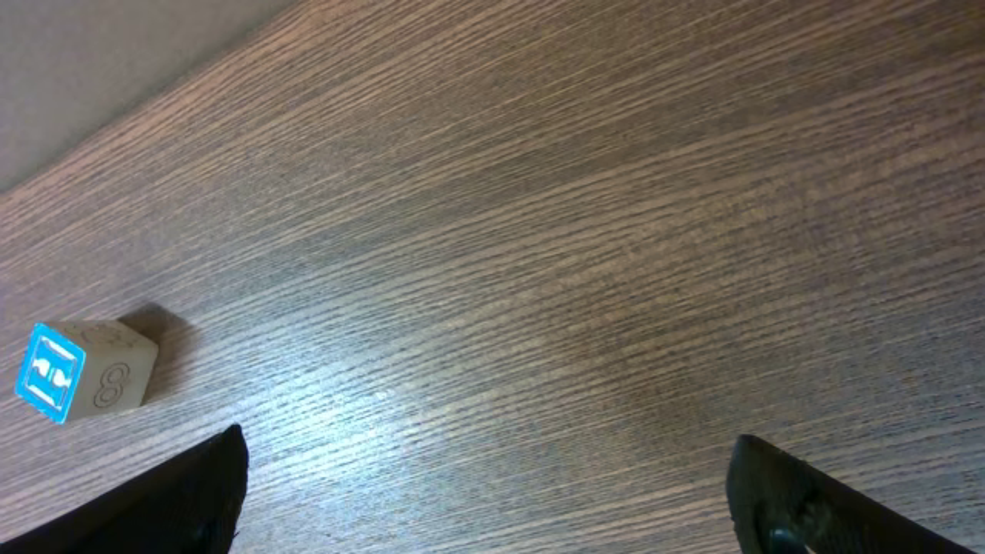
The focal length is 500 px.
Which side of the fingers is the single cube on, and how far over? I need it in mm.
left by 145
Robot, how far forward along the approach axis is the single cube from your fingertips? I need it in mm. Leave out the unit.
74
